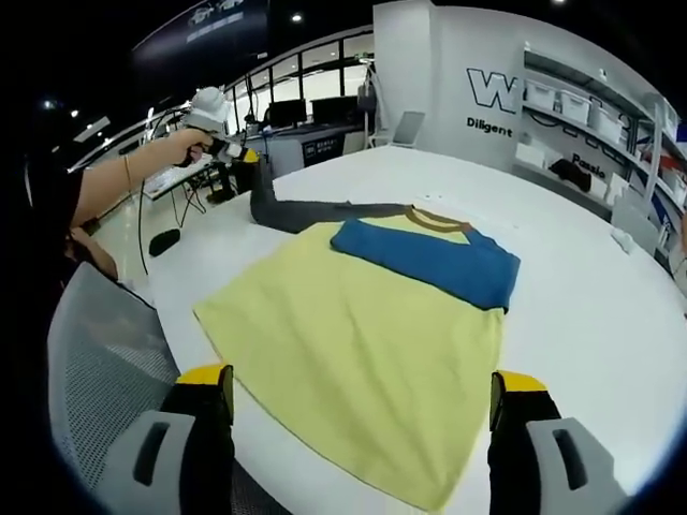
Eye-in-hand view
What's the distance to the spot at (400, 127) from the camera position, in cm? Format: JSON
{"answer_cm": 198.4}
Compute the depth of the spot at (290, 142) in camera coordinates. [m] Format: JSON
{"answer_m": 1.939}
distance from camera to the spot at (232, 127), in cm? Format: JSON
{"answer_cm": 464.7}
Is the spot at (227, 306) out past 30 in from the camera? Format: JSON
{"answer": false}
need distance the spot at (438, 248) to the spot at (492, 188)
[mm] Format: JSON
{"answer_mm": 460}
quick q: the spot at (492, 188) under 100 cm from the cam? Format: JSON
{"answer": true}
